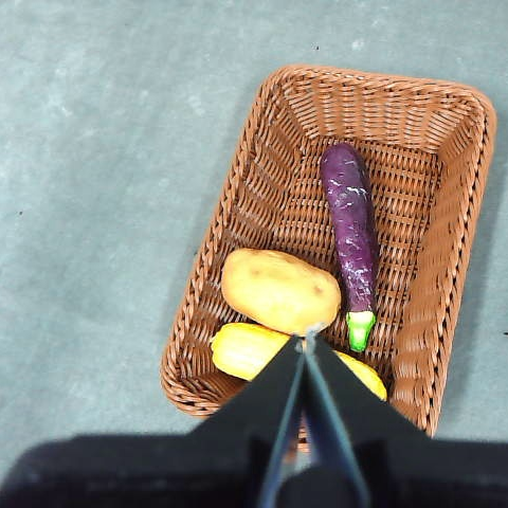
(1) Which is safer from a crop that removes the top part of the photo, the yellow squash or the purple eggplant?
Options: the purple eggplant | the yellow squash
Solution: the yellow squash
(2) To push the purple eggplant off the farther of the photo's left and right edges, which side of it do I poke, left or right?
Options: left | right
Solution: right
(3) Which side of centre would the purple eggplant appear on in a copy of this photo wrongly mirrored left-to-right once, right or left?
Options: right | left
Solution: left
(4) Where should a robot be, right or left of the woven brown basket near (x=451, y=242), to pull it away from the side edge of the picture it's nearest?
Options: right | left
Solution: left
